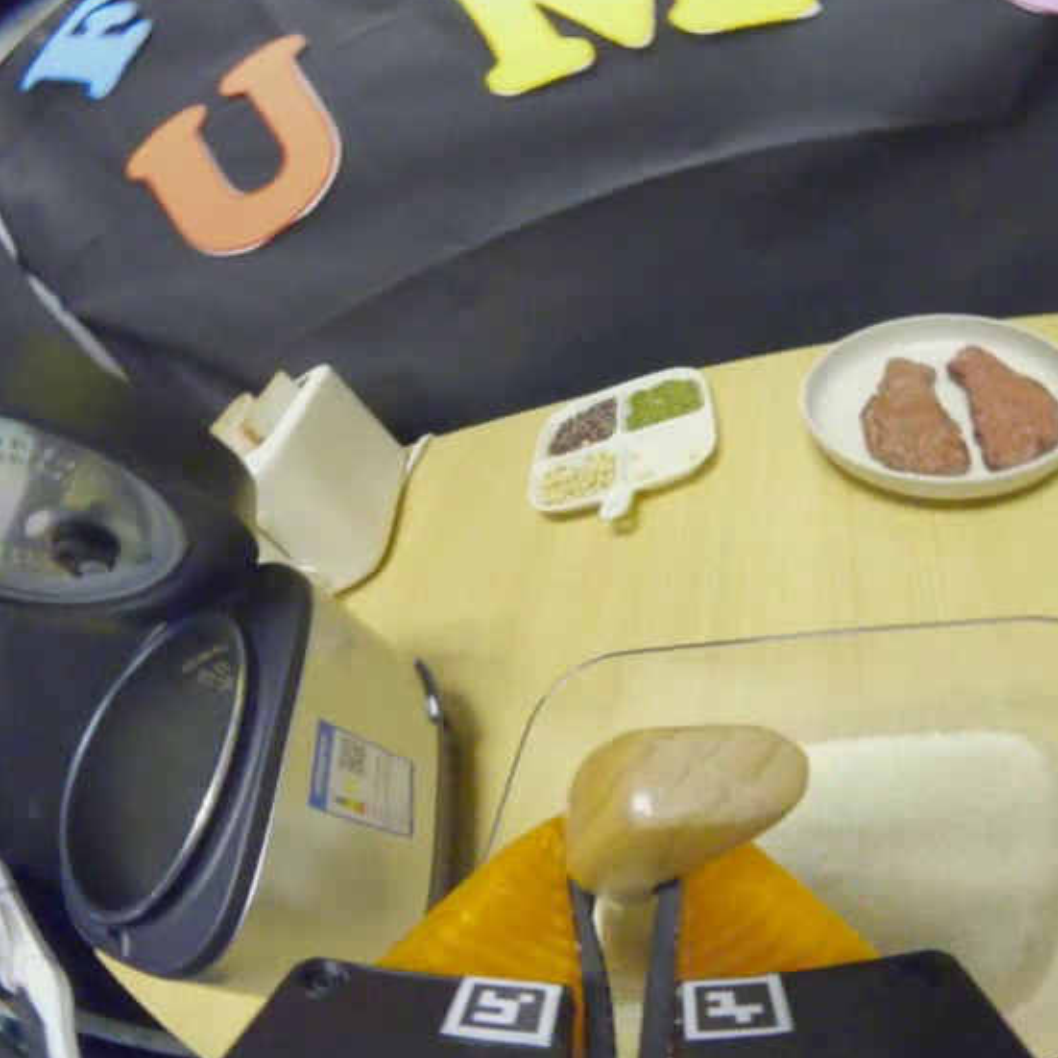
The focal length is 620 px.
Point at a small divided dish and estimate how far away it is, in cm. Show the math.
Pixel: (642, 444)
Opposite edges: (528, 483), (712, 417)
Span in pixels = sqrt((712 - 528)^2 + (483 - 417)^2) = 195 px
Physical span ≈ 16.9 cm
Depth = focal length * physical span / span in pixels = 620 * 16.9 / 195 = 53.7 cm
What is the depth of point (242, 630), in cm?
24.9
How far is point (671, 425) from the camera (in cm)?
49.9
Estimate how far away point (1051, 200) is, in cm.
40.2
